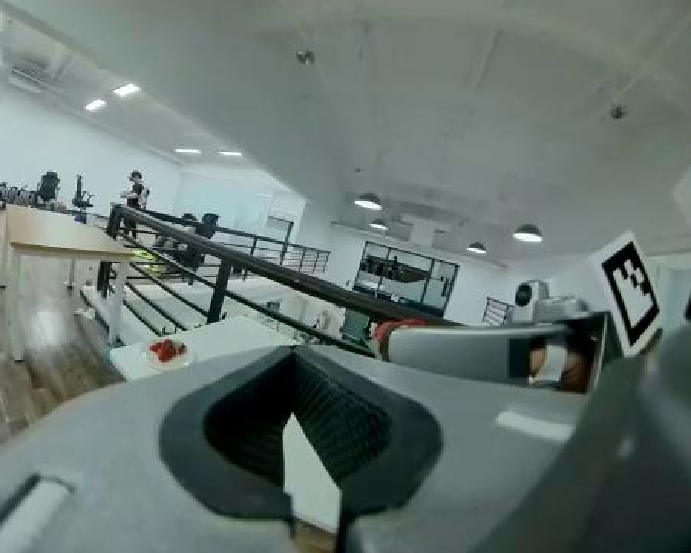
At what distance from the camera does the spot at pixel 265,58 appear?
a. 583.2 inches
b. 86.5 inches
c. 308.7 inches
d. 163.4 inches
b

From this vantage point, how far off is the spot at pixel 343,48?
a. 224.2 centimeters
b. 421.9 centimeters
a

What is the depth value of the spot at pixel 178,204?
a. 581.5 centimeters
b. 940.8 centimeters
a

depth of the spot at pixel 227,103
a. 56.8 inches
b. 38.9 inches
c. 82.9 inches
c

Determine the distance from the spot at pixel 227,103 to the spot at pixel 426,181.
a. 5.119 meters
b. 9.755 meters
a

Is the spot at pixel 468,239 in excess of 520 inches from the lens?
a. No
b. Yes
a

